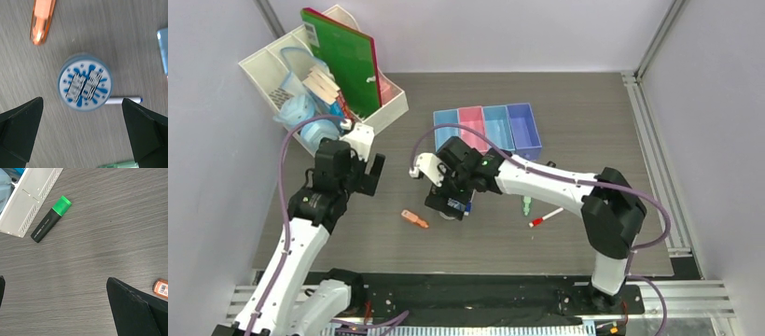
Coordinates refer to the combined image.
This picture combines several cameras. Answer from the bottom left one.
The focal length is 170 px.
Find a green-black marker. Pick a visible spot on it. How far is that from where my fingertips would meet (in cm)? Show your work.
Where the fingertips would meet: pixel (57, 279), depth ~ 14.9 cm
Green-black marker: pixel (51, 219), depth ~ 33.4 cm
Ahead = object depth - fingertip depth = 33.4 - 14.9 = 18.5 cm
Right of the fingertips ~ -1.7 cm
Down from the fingertips ~ -9.6 cm
Total distance = sqrt(ahead**2 + right**2 + down**2) = sqrt(18.5**2 + (-1.7)**2 + (-9.6)**2) = 20.9 cm
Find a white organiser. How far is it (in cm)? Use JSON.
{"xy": [30, 193], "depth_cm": 31.0}
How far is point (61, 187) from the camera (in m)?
0.34
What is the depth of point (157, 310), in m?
0.08
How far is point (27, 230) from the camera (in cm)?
36.8
